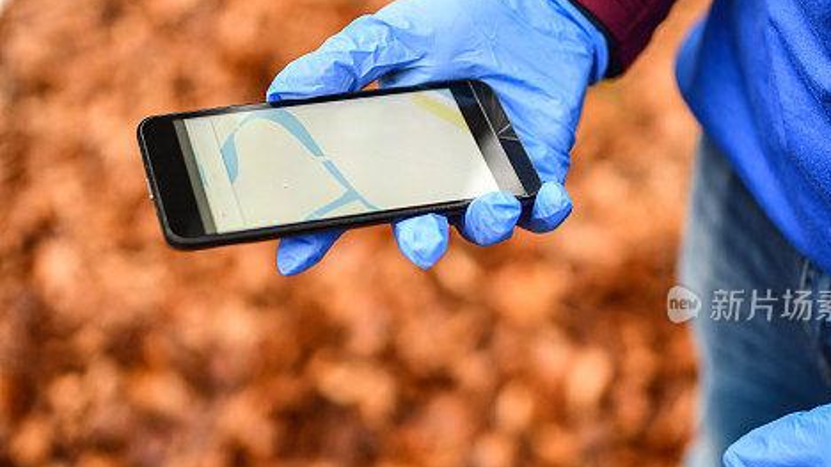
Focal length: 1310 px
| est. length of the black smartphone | 13 centimeters |
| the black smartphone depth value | 45 centimeters |
